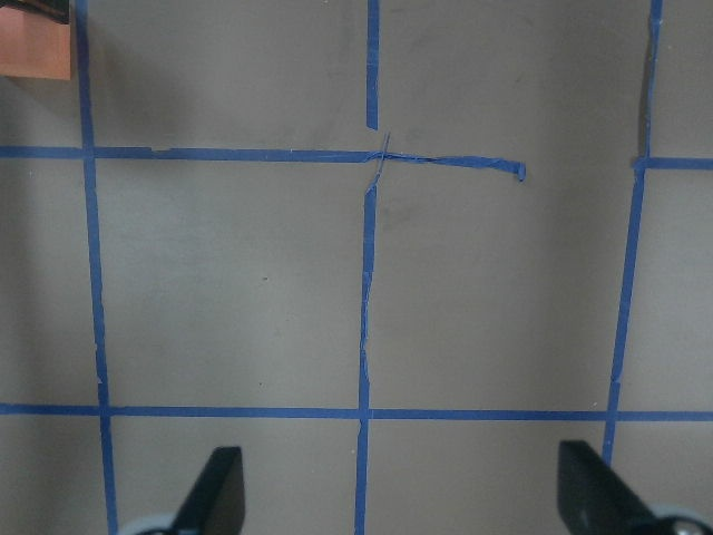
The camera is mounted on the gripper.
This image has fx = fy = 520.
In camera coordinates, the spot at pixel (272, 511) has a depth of 20 in.
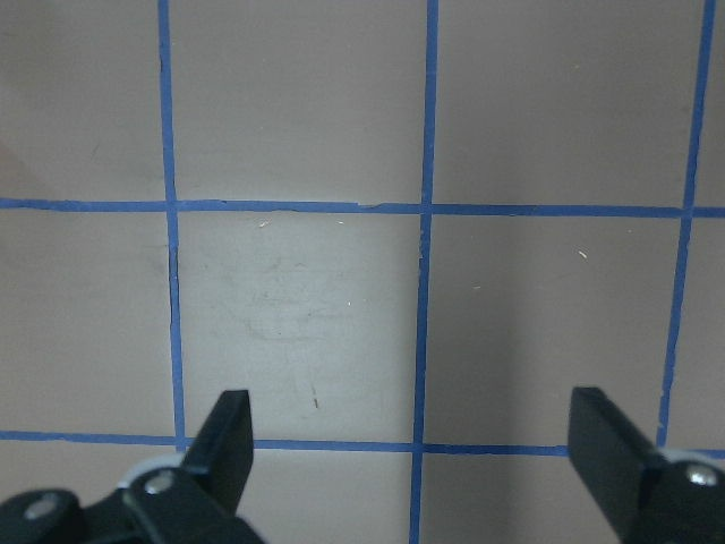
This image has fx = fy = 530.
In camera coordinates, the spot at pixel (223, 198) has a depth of 20 in.
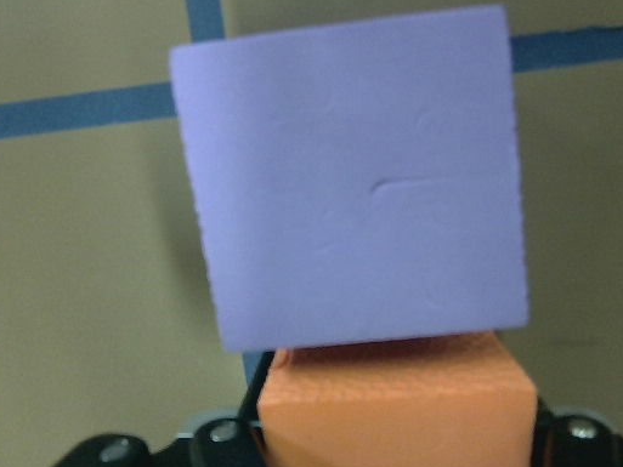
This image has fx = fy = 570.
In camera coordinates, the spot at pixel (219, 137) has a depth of 4 in.
